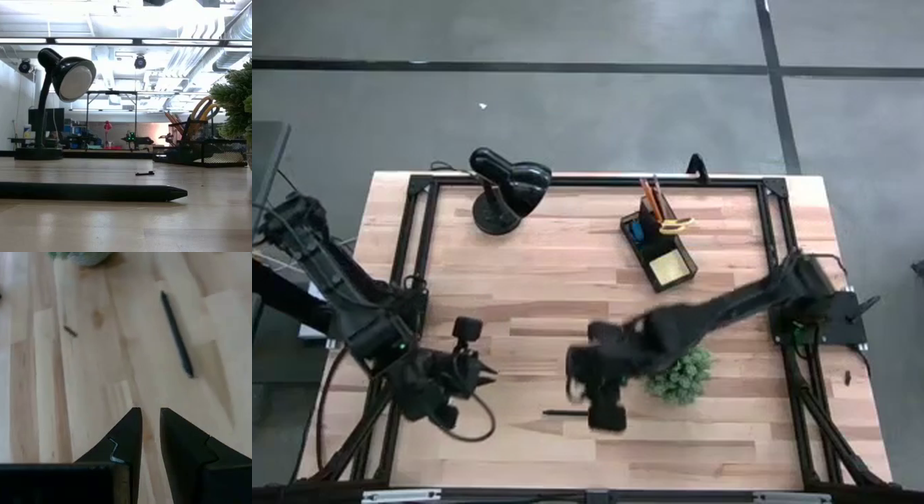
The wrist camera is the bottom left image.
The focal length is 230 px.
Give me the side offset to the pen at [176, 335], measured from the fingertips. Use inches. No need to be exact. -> Right by 2 in.
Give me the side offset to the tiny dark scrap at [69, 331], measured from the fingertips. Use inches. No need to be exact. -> Left by 4 in.
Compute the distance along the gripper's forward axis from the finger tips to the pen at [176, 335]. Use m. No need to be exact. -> 0.21 m.
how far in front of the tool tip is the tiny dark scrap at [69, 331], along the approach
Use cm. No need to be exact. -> 26 cm.
